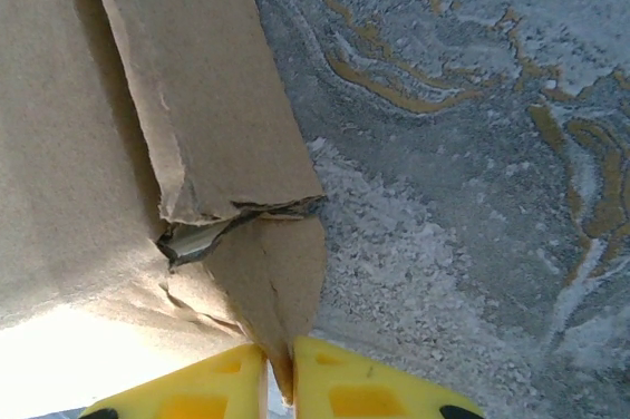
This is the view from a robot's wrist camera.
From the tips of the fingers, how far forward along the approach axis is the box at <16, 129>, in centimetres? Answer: 0.8
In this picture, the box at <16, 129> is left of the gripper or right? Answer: left
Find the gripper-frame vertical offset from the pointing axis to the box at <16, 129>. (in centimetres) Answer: up by 4.9
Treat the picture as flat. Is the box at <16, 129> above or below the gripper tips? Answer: above
